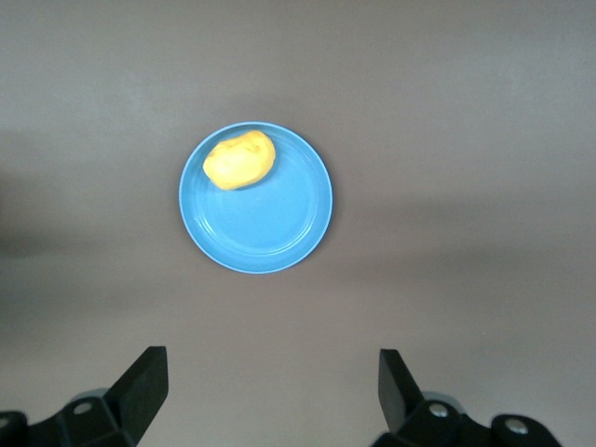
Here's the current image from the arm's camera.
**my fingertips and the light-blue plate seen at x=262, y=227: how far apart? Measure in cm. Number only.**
33.6

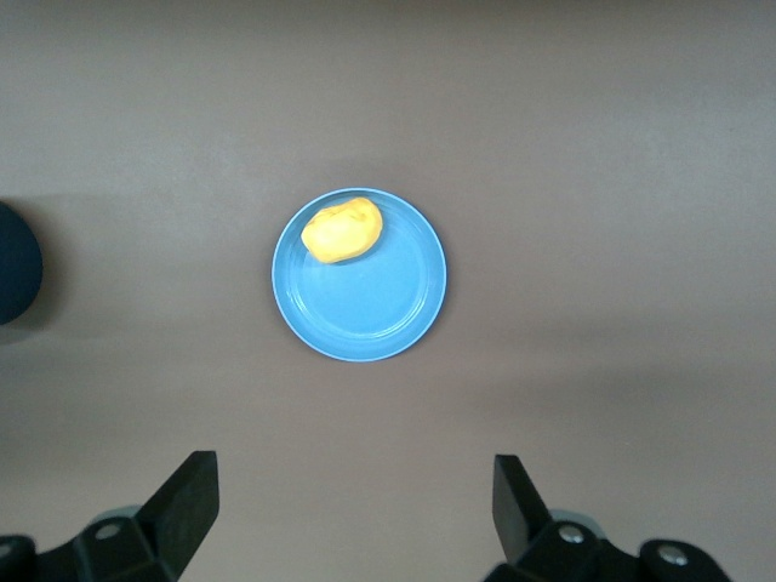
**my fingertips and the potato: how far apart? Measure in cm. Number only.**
36.4

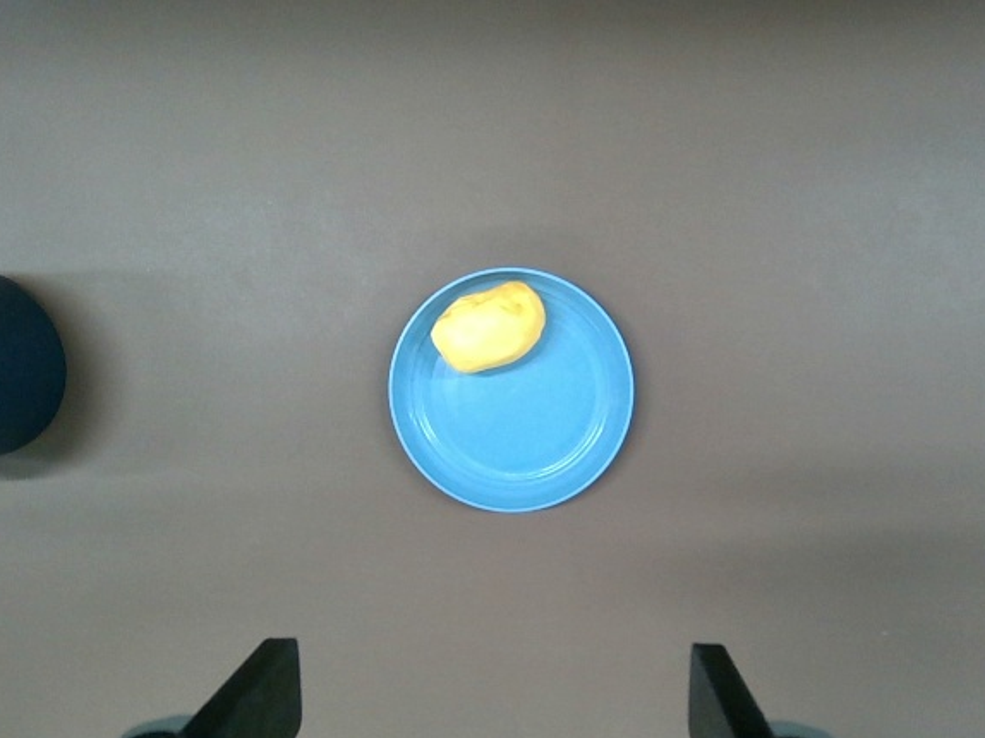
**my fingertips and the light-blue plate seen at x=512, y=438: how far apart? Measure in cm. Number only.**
39.9

